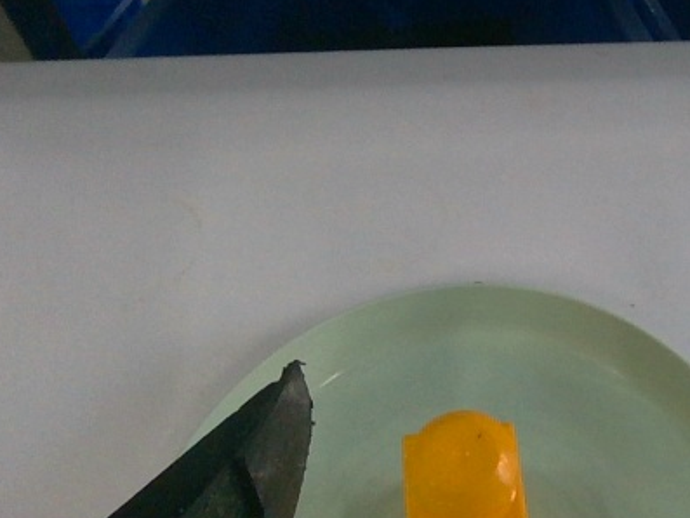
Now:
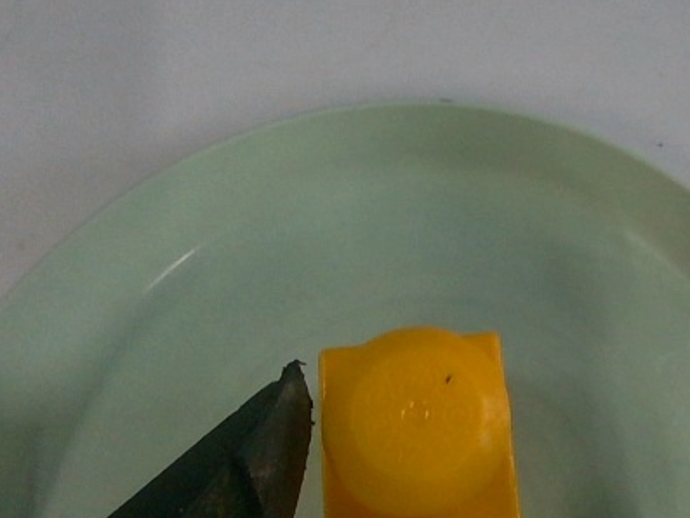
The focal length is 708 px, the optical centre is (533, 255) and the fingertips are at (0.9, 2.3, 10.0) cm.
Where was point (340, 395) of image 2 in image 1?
[414, 457]
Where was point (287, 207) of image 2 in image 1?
[373, 360]
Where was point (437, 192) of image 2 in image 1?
[474, 347]
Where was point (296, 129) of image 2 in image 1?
[379, 307]
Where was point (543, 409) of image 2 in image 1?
[553, 493]
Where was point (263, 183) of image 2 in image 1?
[358, 344]
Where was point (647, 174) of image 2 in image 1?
[619, 324]
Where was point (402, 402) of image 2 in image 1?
[452, 448]
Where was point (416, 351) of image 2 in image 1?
[459, 421]
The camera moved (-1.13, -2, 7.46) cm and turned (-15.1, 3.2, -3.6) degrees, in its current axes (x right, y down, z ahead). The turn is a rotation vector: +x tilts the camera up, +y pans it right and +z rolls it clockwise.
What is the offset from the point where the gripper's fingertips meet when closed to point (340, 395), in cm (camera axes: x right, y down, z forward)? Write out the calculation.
In image 1: (414, 457)
Lens distortion: small
With the camera's turn undone = (414, 457) rotated by (15.1, -3.2, 3.6) degrees = (372, 258)
Disparity in y = 258 - 395 = -137 px
Pixels from centre = 258 - 255 = 3 px
Depth = (focal length * move down - pixels from centre * move ahead) / disparity = (708 * (-2) - 3 * 7.46) / (-137) = (-1416 - 22.38) / (-137) = -1438.38 / (-137) = 10.5 cm
Right of the camera = (x - centre x) * depth / focal length = (340 - 533) * 10.5 / 708 = -2.9 cm
Down from the camera = (y - centre y) * depth / focal length = (395 - 255) * 10.5 / 708 = 2.1 cm
Offset = (right, down, depth) - fingertips = (-2.9, 2.1, 10.5) - (0.9, 2.3, 10.0) = (-3.8, -0.2, 0.5) cm
Between the fingers? maybe
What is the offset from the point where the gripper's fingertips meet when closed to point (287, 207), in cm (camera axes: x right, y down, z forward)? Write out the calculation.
In image 1: (373, 360)
Lens distortion: small
With the camera's turn undone = (373, 360) rotated by (15.1, -3.2, 3.6) degrees = (331, 161)
Disparity in y = 161 - 207 = -46 px
Pixels from centre = 161 - 255 = -94 px
Depth = (focal length * move down - pixels from centre * move ahead) / disparity = (708 * (-2) - (-94) * 7.46) / (-46) = (-1416 - (-701.24)) / (-46) = -714.76 / (-46) = 15.5 cm
Right of the camera = (x - centre x) * depth / focal length = (287 - 533) * 15.5 / 708 = -5.4 cm
Down from the camera = (y - centre y) * depth / focal length = (207 - 255) * 15.5 / 708 = -1.1 cm
Offset = (right, down, depth) - fingertips = (-5.4, -1.1, 15.5) - (0.9, 2.3, 10.0) = (-6.3, -3.4, 5.5) cm
Between the fingers? no
